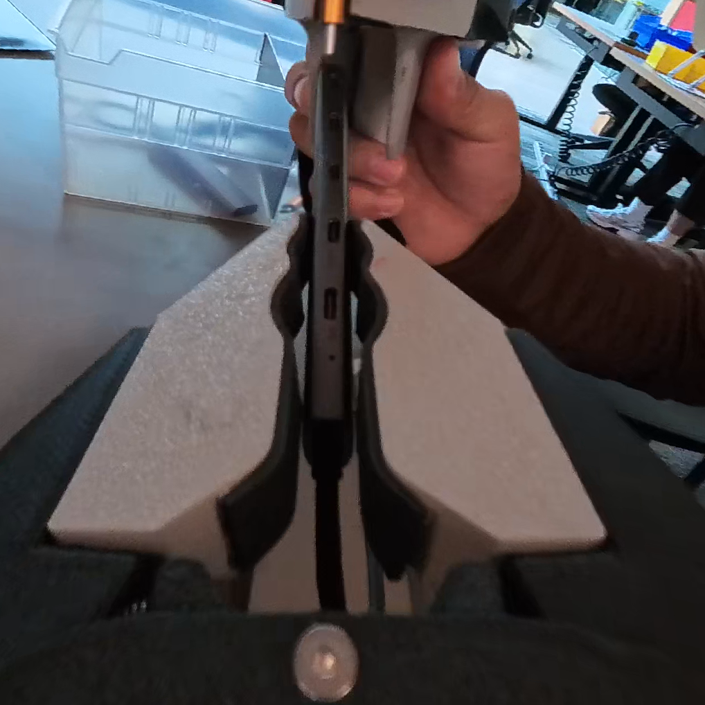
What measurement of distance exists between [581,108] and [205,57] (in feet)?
15.34

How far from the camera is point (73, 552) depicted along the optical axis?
66 mm

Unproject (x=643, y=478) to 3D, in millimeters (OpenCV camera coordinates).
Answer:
(37, 15, 75)

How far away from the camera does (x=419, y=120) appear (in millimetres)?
232

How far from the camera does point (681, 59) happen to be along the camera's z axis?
2.30 metres

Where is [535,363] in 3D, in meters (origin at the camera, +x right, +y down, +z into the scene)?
(0.029, 0.001, 0.090)

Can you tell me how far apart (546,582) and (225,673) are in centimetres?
3.4

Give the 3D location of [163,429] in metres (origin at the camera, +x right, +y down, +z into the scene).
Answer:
(-0.026, 0.010, 0.078)

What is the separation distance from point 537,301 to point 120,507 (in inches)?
12.03

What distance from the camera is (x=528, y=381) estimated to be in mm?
87

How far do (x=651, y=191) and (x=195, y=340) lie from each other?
3078 millimetres

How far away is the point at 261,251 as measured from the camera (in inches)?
4.51

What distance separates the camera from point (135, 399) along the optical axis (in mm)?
82

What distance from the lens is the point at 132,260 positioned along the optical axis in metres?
0.31

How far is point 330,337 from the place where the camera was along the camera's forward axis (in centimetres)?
10.7

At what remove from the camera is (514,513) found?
2.78 inches
